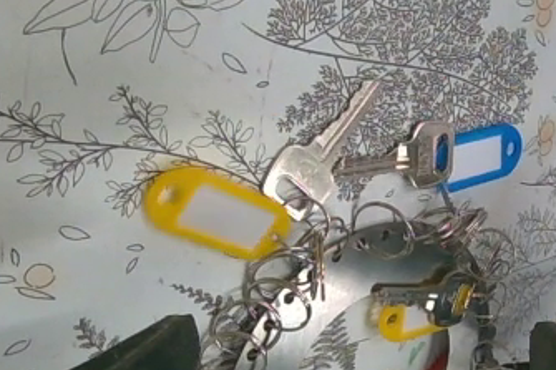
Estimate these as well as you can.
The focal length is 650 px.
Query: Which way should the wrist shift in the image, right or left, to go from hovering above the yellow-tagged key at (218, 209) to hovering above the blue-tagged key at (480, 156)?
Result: right
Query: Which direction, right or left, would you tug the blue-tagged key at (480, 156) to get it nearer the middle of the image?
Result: left
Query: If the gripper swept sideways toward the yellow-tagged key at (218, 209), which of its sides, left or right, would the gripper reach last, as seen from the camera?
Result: left
